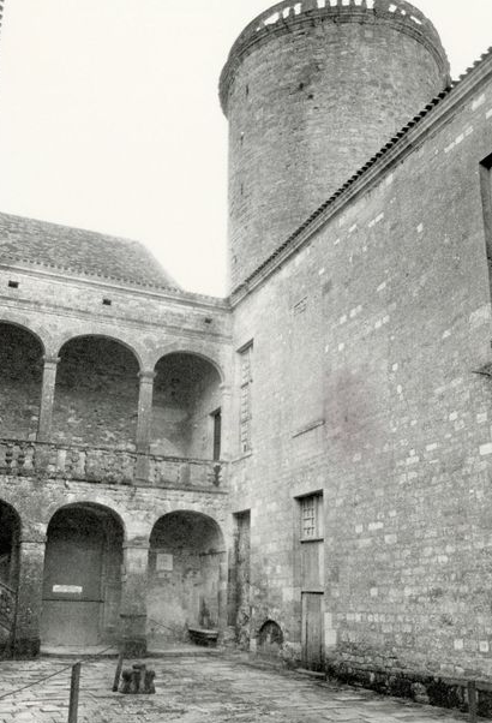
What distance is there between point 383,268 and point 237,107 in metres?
11.8

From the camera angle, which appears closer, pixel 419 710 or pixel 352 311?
pixel 419 710

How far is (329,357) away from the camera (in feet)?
42.4

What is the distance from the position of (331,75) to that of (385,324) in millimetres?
10890

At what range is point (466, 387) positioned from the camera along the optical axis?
941cm

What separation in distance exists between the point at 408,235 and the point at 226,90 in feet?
43.5

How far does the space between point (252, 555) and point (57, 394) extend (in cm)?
709

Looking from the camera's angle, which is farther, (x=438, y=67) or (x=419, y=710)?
(x=438, y=67)

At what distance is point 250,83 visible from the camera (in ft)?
68.3

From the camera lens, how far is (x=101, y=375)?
63.7 ft

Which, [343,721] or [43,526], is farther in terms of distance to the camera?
[43,526]

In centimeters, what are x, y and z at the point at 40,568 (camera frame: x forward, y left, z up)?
(1443, 417, -419)

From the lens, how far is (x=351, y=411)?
12.0 metres

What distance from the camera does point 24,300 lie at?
16217mm

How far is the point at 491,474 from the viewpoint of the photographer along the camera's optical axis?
28.7 ft

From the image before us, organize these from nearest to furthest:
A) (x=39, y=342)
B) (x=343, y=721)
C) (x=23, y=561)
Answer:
(x=343, y=721)
(x=23, y=561)
(x=39, y=342)

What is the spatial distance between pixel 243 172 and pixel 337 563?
1254 centimetres

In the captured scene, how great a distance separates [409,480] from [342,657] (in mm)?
3137

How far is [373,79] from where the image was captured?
19474mm

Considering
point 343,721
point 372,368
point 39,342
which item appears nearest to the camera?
point 343,721

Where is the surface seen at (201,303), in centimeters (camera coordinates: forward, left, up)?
(1785, 113, 145)

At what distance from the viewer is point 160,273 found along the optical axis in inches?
827

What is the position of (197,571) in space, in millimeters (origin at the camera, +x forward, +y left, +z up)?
(18076, 1231, -5298)
